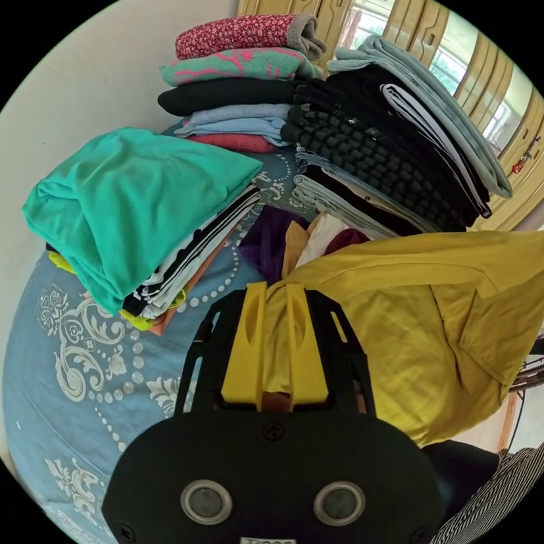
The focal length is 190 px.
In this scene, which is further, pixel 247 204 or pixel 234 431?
pixel 247 204

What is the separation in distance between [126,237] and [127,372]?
11.50 inches

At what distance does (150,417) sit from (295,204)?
0.640 metres

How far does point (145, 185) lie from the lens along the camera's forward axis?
0.213 m

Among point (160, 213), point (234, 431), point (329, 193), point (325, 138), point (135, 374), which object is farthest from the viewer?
point (329, 193)

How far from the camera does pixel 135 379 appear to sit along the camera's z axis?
27.0 cm

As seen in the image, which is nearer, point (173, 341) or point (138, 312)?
point (138, 312)

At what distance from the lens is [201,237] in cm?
31.0

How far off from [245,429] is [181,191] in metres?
0.309

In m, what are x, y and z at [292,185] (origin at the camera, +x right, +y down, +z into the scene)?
(0.066, -0.287, 0.577)

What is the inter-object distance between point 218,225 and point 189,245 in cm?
8.0

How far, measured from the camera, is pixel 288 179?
1.929ft

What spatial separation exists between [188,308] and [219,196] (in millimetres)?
229

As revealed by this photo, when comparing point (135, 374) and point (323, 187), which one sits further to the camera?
point (323, 187)

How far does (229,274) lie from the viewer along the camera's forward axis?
0.408m

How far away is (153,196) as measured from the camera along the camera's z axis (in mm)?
216

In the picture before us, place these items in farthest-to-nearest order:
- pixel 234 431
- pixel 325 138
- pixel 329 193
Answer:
pixel 329 193 → pixel 325 138 → pixel 234 431

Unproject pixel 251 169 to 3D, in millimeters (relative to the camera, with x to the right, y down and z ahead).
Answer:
(-46, -232, 384)

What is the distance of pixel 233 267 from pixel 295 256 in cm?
14.3

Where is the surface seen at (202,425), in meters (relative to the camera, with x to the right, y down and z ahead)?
(-0.023, 0.048, 0.043)

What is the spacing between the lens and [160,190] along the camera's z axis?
0.753 feet

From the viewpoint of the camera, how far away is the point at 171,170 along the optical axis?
26.5 cm

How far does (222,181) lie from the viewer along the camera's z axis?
0.330 metres
